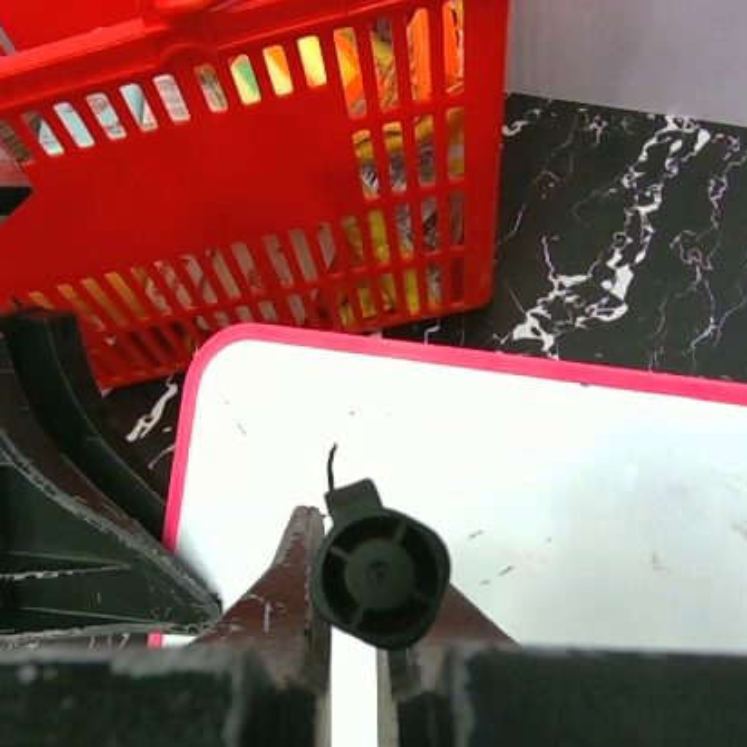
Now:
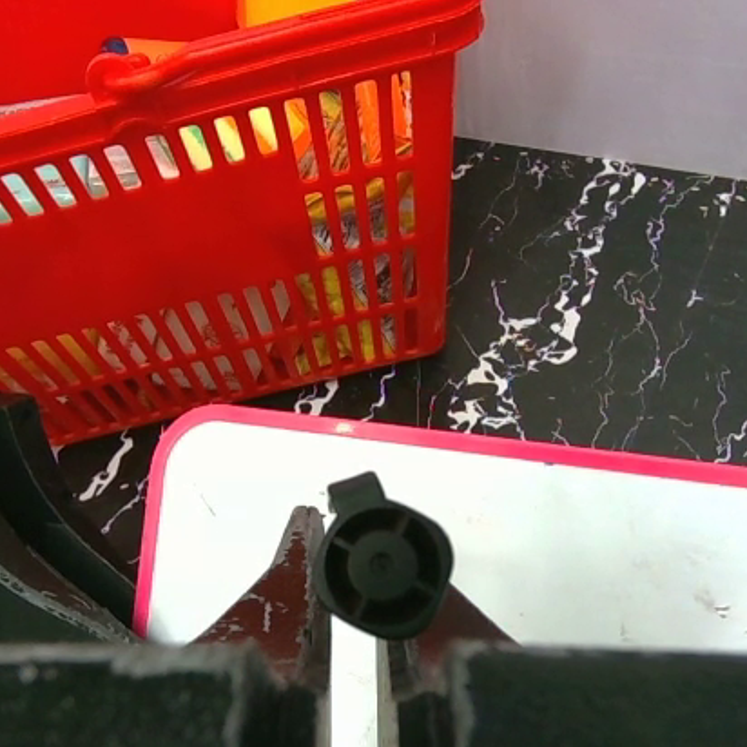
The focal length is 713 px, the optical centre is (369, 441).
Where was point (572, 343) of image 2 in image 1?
[622, 301]
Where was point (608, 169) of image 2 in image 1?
[670, 126]
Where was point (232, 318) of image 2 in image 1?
[278, 262]
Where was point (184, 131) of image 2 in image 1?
[233, 63]
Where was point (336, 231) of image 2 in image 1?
[383, 172]
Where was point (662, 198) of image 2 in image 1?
[727, 155]
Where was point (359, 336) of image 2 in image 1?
[405, 286]
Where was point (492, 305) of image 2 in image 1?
[542, 261]
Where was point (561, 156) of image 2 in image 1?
[621, 113]
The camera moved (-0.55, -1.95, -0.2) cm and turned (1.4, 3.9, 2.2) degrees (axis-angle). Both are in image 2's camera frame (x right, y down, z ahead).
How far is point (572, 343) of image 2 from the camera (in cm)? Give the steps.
Match in image 1: (622, 301)
Lens distortion: small
Corrected for the turn = (622, 301) rotated by (-1.4, -3.9, -2.2) degrees = (563, 313)
Shift in y = 313 - 343 = -30 px
Pixels from centre = 313 - 441 = -128 px
Depth = (focal length * move down - pixels from centre * move ahead) / shift = (713 * (-1.95) - (-128) * (-0.2)) / (-30) = (-1390.35 - 25.6) / (-30) = -1415.95 / (-30) = 47.2 cm
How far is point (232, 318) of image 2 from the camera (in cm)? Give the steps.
Match in image 1: (278, 262)
Lens distortion: small
Corrected for the turn = (278, 262) rotated by (-1.4, -3.9, -2.2) degrees = (222, 283)
Shift in y = 283 - 318 = -35 px
Pixels from centre = 283 - 441 = -158 px
Depth = (focal length * move down - pixels from centre * move ahead) / shift = (713 * (-1.95) - (-158) * (-0.2)) / (-35) = (-1390.35 - 31.6) / (-35) = -1421.95 / (-35) = 40.6 cm
